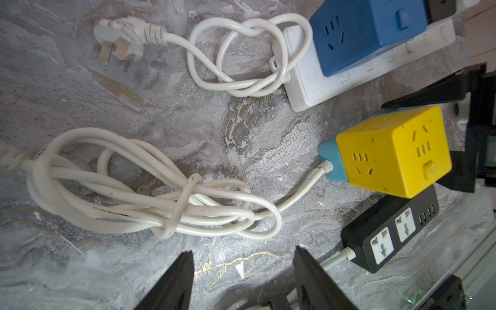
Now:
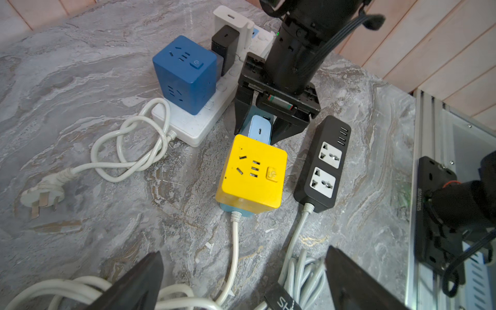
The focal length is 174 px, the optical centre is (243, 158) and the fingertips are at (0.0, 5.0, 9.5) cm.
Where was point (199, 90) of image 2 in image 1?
[363, 53]
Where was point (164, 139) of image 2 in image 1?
[281, 77]
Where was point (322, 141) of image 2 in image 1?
[407, 206]
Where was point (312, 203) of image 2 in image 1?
[356, 252]
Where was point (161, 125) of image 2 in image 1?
[288, 58]
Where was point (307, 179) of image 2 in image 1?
[373, 233]
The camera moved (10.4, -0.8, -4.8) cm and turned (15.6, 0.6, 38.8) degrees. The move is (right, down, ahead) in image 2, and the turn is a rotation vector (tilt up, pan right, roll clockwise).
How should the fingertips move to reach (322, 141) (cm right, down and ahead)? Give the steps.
Match in image 1: (407, 206)
Lens distortion: small
Corrected for the turn = (407, 206) rotated by (-15.6, -0.6, -38.8) degrees = (416, 136)
Parallax in x = 416 - 322 = 94 px
Pixels from centre = 416 - 243 = 173 px
Depth = (focal length * move right - pixels from centre * move ahead) / parallax = (174 * 10.4 - 173 * (-4.8)) / 94 = (1809.6 - (-830.4)) / 94 = 2640 / 94 = 28.1 cm
Right of the camera ~ 12.7 cm
Down from the camera ~ -2.5 cm
From the fingertips = (right, down, depth) - fingertips = (12.7, -2.5, 28.1) - (0.0, 5.0, 9.5) = (12.7, -7.5, 18.6) cm
Between the fingers? no
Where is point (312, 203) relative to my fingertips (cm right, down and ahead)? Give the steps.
Match in image 1: (356, 252)
Lens distortion: small
Corrected for the turn = (356, 252) rotated by (-15.6, -0.6, -38.8) degrees = (422, 207)
Parallax in x = 422 - 312 = 110 px
Pixels from centre = 422 - 243 = 179 px
Depth = (focal length * move right - pixels from centre * move ahead) / parallax = (174 * 10.4 - 179 * (-4.8)) / 110 = (1809.6 - (-859.2)) / 110 = 2668.8 / 110 = 24.3 cm
Right of the camera ~ 9.6 cm
Down from the camera ~ 5.9 cm
From the fingertips = (right, down, depth) - fingertips = (9.6, 5.9, 24.3) - (0.0, 5.0, 9.5) = (9.6, 0.9, 14.8) cm
Between the fingers? no
